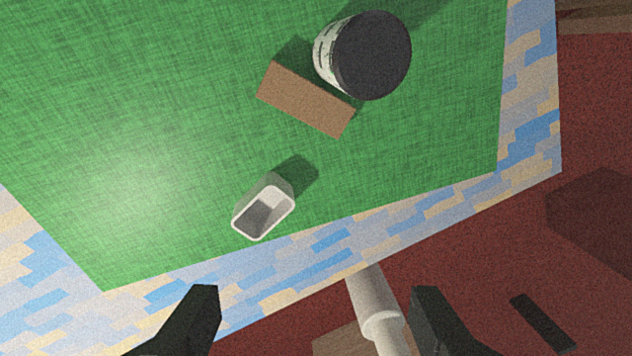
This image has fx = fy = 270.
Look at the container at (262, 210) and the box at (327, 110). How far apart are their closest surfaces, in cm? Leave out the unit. 9
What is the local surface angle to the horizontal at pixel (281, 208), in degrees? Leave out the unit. 88
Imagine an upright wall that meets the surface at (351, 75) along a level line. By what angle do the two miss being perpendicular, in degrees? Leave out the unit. 0
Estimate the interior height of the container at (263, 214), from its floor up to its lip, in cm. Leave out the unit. 4
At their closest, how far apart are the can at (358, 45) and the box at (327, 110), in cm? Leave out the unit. 1
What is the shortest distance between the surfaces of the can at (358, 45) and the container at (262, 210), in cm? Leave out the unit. 14
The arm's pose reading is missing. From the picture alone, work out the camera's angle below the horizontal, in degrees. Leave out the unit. 63
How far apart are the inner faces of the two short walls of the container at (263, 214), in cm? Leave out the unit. 8
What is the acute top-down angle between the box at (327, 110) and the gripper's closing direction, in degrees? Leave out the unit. 29
